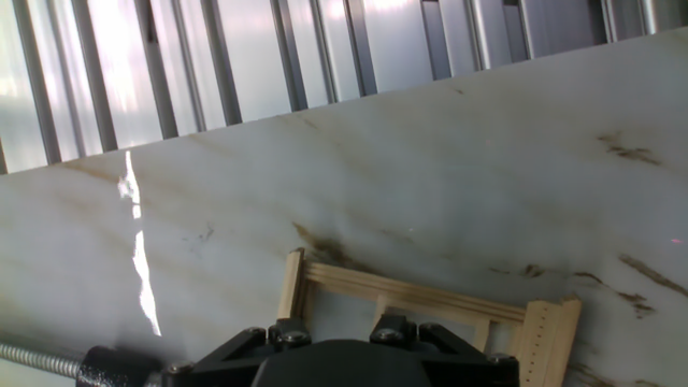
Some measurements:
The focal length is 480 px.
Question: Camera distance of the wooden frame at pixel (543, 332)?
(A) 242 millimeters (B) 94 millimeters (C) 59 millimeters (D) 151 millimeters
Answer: (A)

